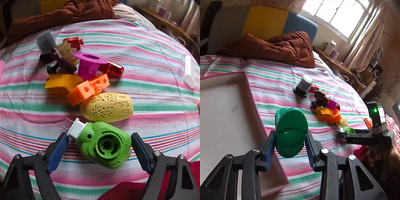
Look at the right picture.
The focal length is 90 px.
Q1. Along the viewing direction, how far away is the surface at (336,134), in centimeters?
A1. About 28.0 centimeters.

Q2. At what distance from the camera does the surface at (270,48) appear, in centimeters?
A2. Roughly 35.4 centimeters from the viewpoint.

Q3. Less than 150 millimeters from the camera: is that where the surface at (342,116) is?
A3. No

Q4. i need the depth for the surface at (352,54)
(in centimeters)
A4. 139.1 centimeters or so.

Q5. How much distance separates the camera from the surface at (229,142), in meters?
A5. It's about 0.125 meters away.

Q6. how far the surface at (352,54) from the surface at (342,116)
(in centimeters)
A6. About 157.0 centimeters.

